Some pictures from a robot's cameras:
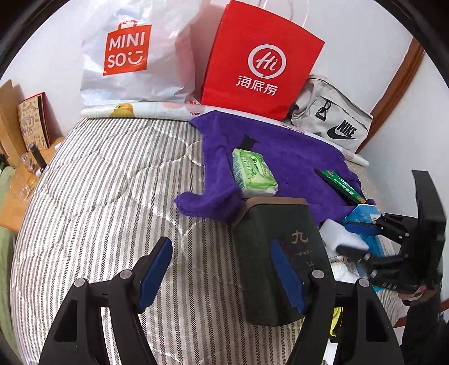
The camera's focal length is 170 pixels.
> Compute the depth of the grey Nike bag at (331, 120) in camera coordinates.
~37.9cm
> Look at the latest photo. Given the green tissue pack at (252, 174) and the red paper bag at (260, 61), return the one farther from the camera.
the red paper bag
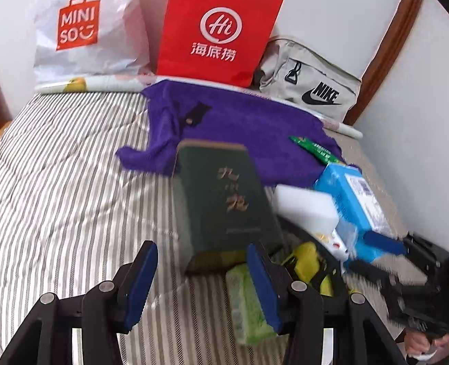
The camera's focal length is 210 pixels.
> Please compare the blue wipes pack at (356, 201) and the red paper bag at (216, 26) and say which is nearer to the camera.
the blue wipes pack
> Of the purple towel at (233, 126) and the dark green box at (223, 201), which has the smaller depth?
the dark green box
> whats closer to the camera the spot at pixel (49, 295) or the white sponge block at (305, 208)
the spot at pixel (49, 295)
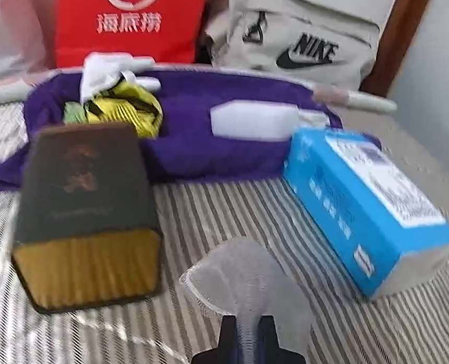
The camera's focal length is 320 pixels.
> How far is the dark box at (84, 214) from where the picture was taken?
~14.7cm
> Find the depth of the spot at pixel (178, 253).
~21.9cm
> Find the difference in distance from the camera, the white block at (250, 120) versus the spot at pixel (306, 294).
~11.2cm
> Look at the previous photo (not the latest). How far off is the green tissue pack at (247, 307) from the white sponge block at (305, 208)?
~13.3cm
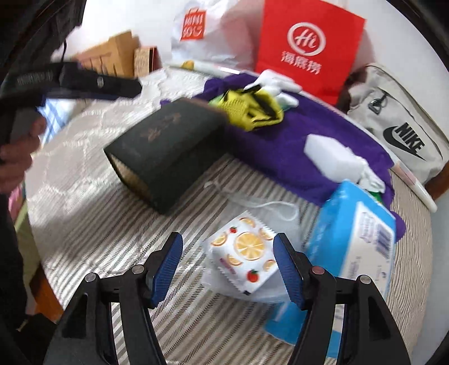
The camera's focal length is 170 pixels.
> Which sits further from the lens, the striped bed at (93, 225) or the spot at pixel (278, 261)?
the striped bed at (93, 225)
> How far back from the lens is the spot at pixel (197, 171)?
~18.5cm
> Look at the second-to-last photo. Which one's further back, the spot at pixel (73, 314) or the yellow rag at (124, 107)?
the yellow rag at (124, 107)
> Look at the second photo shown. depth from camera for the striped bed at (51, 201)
~17.6cm
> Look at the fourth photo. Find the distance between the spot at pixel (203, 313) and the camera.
~12.5cm
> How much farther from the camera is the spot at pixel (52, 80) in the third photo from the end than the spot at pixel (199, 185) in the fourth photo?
7.8cm
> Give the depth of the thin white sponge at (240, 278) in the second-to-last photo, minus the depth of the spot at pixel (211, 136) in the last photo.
-2.6cm
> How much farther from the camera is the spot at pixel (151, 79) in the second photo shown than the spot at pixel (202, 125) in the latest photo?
18.4cm
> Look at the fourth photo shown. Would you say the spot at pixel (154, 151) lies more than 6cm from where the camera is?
yes
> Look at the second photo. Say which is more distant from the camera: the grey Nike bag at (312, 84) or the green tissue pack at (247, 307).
the grey Nike bag
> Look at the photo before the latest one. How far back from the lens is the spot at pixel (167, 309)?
~18.2cm
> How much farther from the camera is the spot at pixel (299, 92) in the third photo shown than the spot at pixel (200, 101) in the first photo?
9.0cm
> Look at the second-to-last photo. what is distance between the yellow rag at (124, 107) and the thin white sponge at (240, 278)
~18.8cm
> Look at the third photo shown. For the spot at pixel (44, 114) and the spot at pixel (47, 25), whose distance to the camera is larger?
the spot at pixel (47, 25)
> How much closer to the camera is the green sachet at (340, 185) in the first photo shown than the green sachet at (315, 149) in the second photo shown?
6.5cm
